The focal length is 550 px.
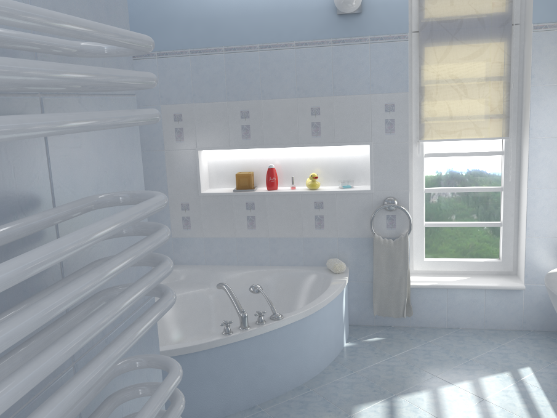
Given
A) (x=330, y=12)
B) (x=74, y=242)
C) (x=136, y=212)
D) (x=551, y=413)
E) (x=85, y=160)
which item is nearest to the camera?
(x=74, y=242)

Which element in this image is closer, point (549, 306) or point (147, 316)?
point (147, 316)

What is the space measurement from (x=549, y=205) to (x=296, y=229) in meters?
1.70

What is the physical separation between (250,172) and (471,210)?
1628mm

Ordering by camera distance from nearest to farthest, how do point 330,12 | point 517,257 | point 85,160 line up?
point 85,160 → point 330,12 → point 517,257

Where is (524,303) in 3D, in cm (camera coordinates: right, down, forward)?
(169, 65, 378)

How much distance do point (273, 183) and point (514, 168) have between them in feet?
5.55

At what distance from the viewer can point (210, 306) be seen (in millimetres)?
3886

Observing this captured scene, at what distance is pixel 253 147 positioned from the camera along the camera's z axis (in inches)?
154

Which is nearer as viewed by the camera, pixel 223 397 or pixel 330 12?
pixel 223 397

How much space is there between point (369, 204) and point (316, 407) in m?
1.47

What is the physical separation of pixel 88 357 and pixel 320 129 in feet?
10.6

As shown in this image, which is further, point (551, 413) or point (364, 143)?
point (364, 143)

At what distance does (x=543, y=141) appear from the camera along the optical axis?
11.6 feet

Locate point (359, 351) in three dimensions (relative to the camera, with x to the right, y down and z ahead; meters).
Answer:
(0.53, 0.94, 3.62)

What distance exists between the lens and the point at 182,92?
394cm

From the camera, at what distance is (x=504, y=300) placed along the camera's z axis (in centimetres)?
380

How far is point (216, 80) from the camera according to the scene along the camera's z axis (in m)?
3.88

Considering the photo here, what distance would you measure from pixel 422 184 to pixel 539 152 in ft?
2.57

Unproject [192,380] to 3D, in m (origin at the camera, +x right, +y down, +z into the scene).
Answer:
(-0.44, 0.89, 2.83)

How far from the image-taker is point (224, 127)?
3.93 meters

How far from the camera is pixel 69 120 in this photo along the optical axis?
441 mm

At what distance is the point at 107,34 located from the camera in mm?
501
